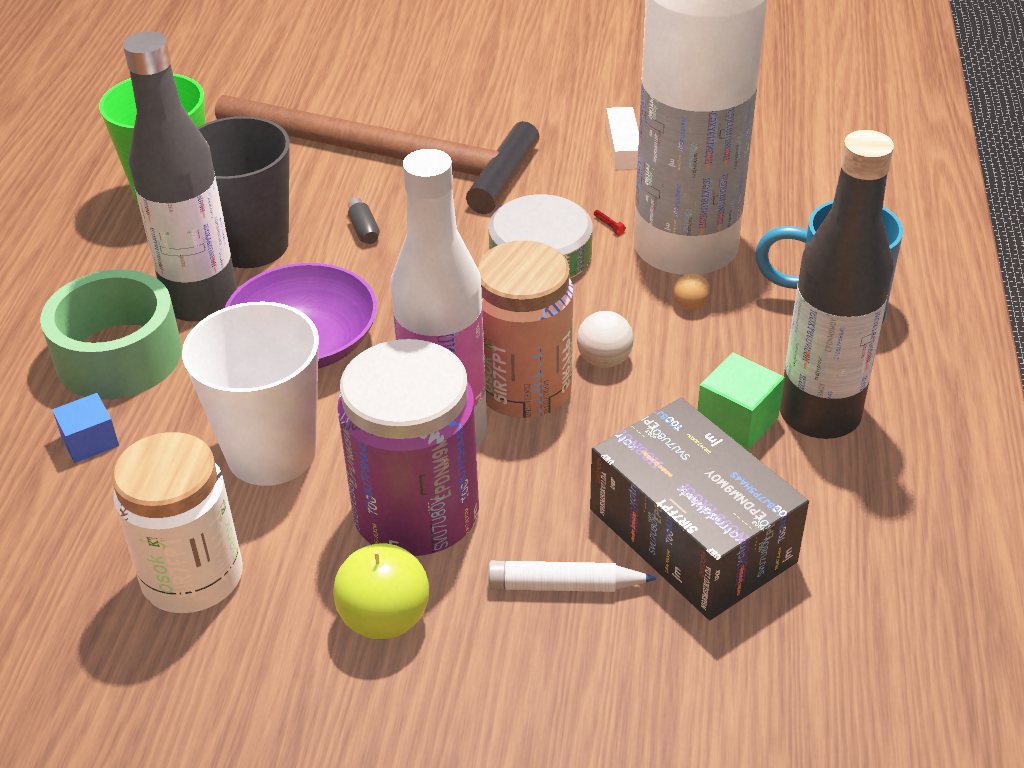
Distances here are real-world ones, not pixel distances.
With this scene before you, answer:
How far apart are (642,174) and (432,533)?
0.364m

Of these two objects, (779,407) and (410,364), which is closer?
(410,364)

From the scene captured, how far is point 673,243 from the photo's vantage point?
3.720 ft

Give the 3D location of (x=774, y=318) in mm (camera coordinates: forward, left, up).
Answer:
(1111, -207, 52)

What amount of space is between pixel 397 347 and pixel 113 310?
31.6cm

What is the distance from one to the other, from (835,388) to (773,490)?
0.121m

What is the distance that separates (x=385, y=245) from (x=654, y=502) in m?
0.406

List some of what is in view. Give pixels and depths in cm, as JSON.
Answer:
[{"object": "cup", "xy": [267, 415], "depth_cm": 93.1}, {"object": "hammer", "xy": [401, 143], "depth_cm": 126.1}]

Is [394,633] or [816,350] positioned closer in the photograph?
[394,633]

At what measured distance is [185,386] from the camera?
3.498ft

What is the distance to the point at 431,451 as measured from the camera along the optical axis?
0.871 meters

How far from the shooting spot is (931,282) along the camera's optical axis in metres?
1.139

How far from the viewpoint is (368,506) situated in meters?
0.913

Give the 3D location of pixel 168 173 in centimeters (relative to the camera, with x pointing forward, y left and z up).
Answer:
(102.6, 25.0, 15.3)

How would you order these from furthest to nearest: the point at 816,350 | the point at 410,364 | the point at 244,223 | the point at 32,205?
the point at 32,205
the point at 244,223
the point at 816,350
the point at 410,364

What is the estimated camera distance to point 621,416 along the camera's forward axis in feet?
3.392

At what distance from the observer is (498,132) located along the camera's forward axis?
1311 mm

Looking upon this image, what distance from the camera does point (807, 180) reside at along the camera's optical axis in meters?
1.246
